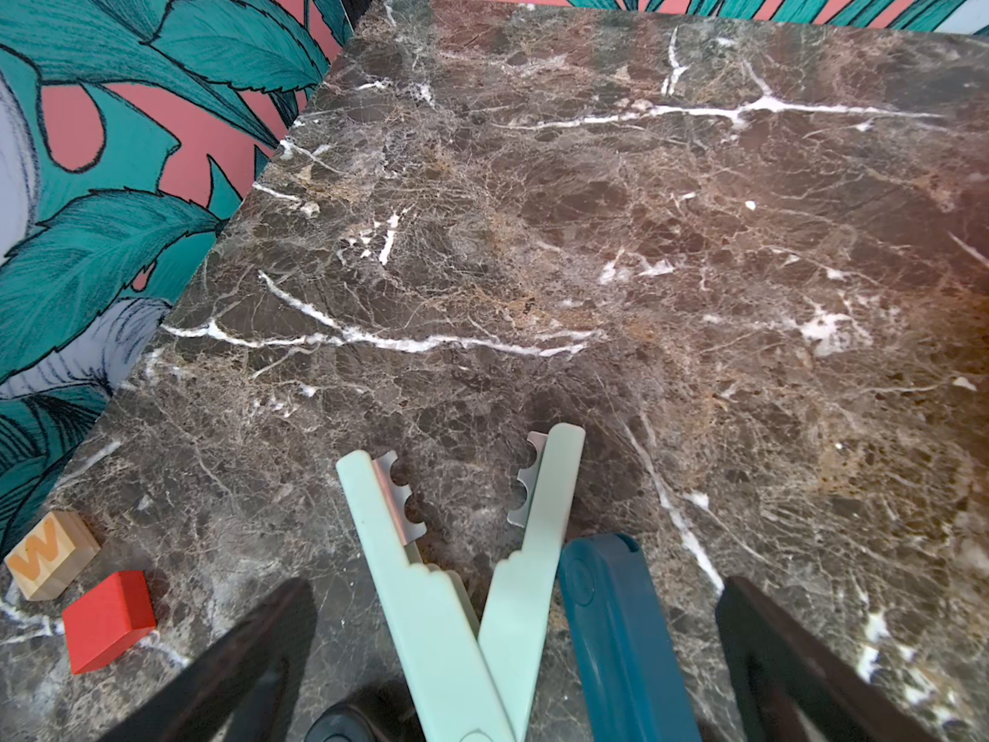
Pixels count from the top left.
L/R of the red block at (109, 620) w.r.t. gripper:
left
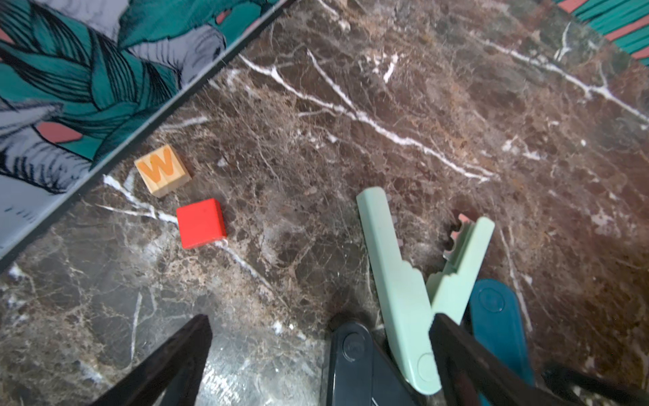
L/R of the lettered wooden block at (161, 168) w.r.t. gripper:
left
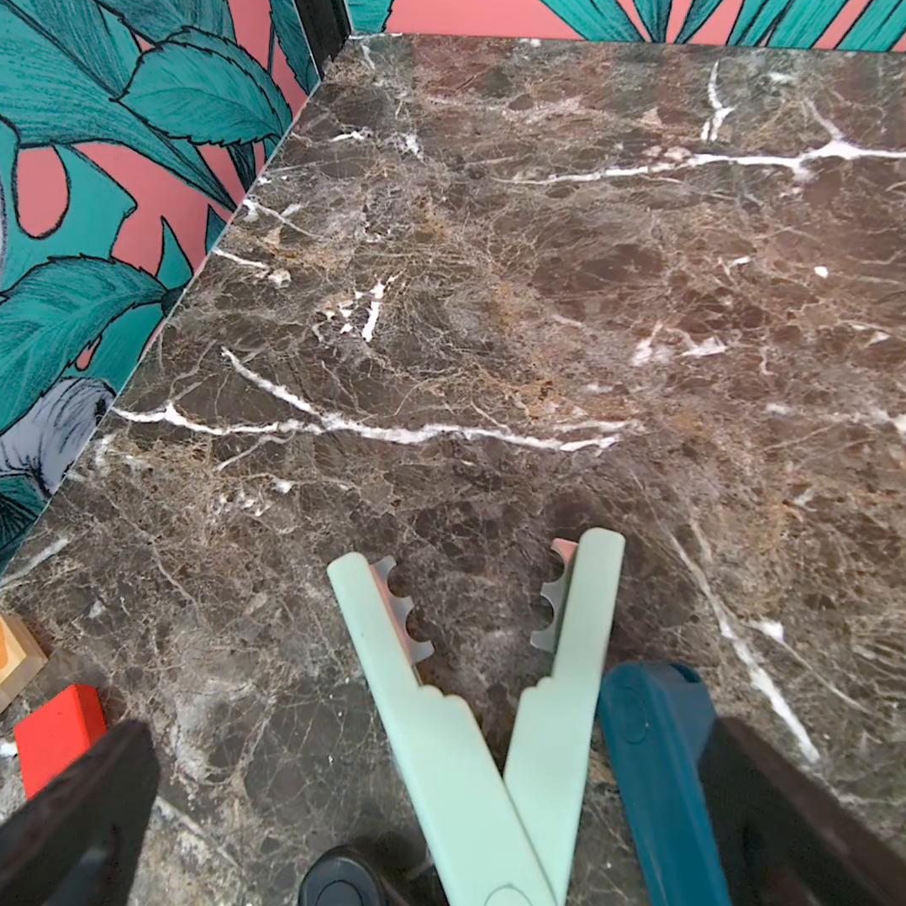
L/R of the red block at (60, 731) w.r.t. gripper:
left
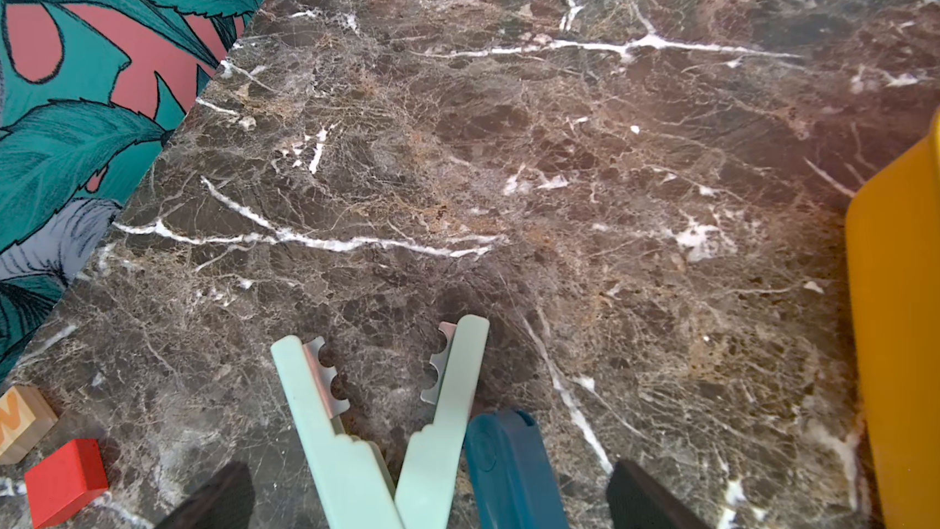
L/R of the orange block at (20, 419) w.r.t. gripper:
left
